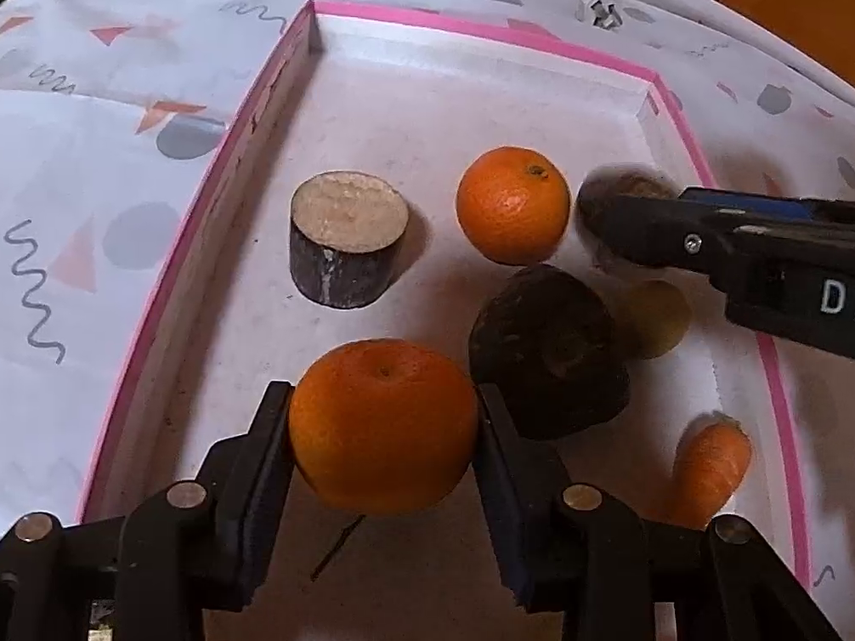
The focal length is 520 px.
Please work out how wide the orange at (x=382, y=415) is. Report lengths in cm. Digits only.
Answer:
3.7
